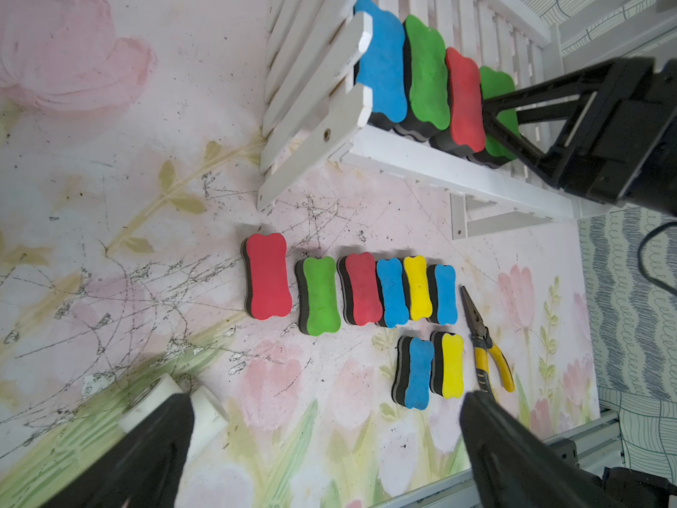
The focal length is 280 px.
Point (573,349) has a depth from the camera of 56.4 cm.
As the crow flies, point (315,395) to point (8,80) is 33.8 cm.
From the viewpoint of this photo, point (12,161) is 18.7 cm away.
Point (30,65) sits 19.6 cm from the camera.
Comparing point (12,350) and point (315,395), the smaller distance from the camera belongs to point (12,350).
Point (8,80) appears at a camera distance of 18.9 cm.
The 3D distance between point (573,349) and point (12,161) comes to 80.3 cm.
